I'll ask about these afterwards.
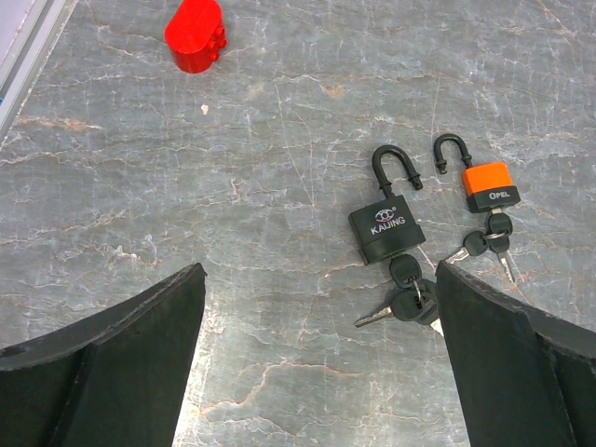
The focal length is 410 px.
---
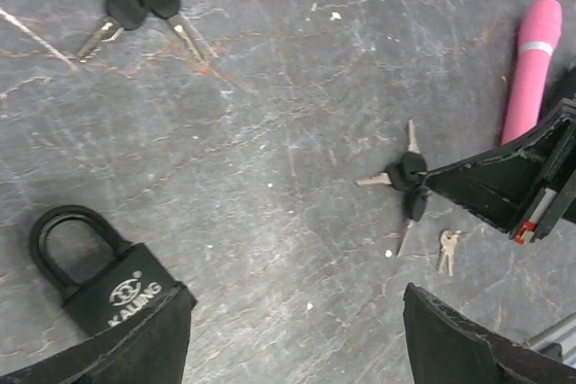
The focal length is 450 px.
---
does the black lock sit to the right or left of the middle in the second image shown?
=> Left
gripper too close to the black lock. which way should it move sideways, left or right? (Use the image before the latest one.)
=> Left
